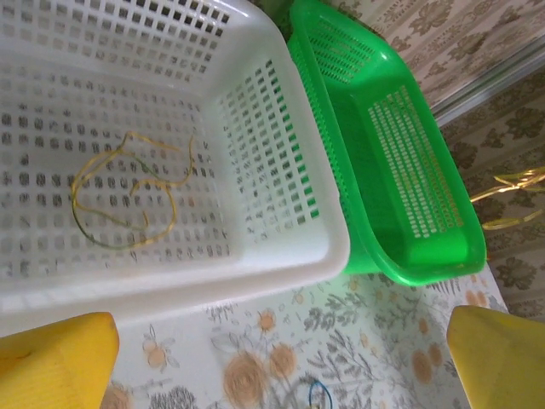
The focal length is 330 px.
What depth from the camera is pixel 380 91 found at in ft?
1.841

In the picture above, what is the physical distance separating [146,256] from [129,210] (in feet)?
0.132

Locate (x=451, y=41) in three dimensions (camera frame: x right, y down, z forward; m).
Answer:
(0.321, -0.298, 0.598)

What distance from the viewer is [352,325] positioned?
0.372 meters

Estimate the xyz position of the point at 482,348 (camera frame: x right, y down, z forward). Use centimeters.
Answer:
(5.0, 3.5, 7.9)

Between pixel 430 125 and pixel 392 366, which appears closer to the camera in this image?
pixel 392 366

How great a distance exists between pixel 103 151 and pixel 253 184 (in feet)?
0.434

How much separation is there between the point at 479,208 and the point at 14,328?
83.6 centimetres

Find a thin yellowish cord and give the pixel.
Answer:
(129, 192)

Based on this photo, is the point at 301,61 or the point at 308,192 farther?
the point at 301,61

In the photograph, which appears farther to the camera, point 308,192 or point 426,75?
point 426,75

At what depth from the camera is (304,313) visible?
339 mm

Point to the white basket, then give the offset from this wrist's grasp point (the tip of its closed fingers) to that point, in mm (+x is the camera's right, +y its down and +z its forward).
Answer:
[256,274], offset (-13, 7, 102)

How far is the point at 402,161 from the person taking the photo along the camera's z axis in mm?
528

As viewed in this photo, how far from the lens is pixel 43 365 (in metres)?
0.068

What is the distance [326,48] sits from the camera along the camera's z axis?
1.602 ft

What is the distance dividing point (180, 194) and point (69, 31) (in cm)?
15.9

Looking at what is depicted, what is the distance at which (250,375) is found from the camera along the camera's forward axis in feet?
0.914

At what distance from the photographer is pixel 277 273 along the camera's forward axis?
0.205 m
